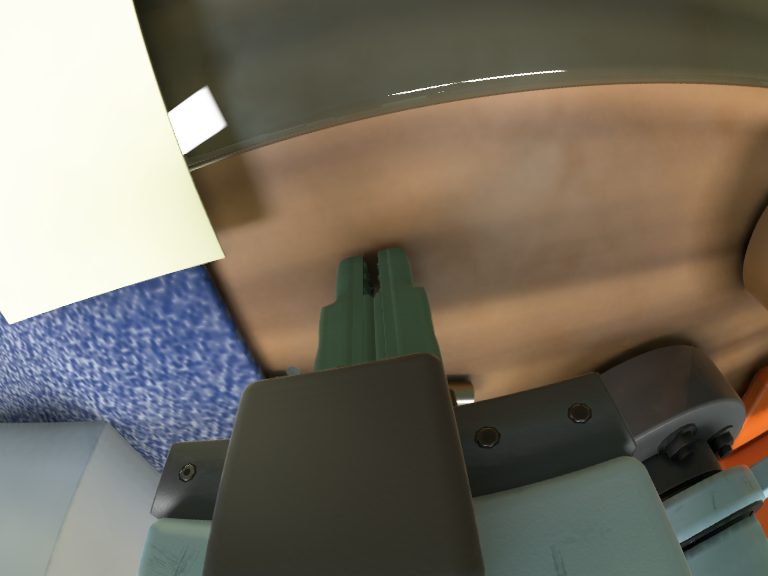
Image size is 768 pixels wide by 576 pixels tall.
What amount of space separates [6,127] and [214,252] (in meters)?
0.10

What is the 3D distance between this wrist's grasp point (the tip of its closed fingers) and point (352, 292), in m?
0.03

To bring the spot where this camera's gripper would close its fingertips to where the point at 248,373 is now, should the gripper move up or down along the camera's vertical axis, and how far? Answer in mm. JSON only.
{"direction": "down", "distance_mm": 42}

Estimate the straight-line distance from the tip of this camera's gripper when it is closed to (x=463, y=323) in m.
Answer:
0.04

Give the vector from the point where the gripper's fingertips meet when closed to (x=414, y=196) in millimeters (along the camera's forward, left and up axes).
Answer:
(-19, -13, 31)

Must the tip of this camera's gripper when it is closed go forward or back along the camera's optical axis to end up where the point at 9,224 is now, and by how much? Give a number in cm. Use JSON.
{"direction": "back", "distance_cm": 5.1}

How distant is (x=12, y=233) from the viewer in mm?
110

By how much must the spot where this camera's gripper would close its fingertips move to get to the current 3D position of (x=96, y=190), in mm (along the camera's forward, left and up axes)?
(-52, 95, 30)

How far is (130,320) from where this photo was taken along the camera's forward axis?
155 mm

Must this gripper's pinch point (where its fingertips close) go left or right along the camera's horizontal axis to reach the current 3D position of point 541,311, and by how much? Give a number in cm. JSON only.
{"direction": "right", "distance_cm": 7.5}

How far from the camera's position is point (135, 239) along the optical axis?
0.12m

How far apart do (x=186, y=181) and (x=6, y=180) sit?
8.5 centimetres

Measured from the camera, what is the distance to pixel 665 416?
0.15 meters

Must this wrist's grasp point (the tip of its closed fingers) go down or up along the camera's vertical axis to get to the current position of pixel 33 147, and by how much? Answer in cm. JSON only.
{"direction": "up", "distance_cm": 4.7}

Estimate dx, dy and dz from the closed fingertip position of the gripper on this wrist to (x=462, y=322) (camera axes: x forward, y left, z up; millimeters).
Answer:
(15, -37, -18)

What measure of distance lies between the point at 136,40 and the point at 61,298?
4.35 inches

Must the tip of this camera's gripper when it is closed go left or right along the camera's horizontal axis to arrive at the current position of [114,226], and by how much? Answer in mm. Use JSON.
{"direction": "left", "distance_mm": 91}

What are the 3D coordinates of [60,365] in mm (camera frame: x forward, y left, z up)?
(171, 186, -45)

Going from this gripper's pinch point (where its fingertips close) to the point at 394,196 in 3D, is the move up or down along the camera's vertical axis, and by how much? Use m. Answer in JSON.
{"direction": "up", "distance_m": 0.030}

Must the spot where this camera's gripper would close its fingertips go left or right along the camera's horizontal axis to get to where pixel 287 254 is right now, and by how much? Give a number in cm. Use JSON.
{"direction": "left", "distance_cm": 3.5}
